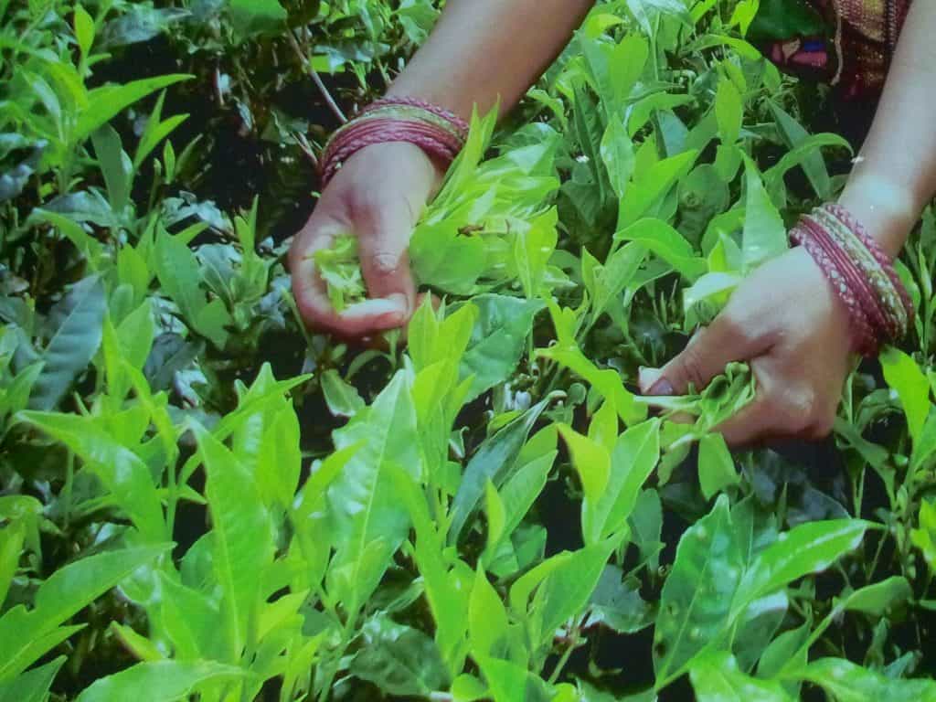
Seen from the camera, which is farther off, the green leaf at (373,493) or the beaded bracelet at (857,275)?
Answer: The beaded bracelet.
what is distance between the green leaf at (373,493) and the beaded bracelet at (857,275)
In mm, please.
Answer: 288 mm.
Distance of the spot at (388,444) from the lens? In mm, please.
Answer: 532 mm.
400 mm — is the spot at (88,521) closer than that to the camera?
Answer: No.
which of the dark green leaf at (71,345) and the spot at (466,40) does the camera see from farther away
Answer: The spot at (466,40).
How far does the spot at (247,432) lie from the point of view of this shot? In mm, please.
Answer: 542 mm.
